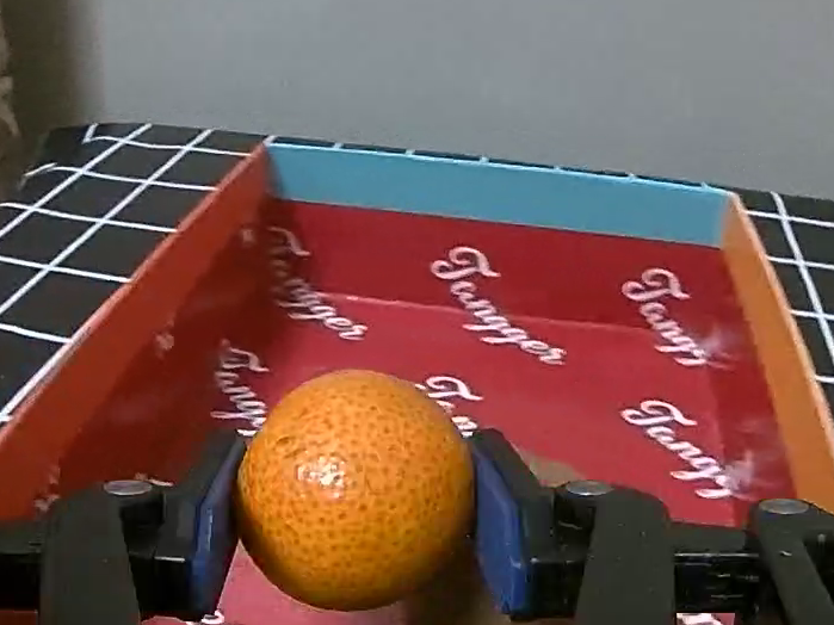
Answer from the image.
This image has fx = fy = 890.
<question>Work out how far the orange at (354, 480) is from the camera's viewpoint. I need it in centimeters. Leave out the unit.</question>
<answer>11.9</answer>
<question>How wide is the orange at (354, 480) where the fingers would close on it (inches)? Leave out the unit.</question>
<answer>1.3</answer>
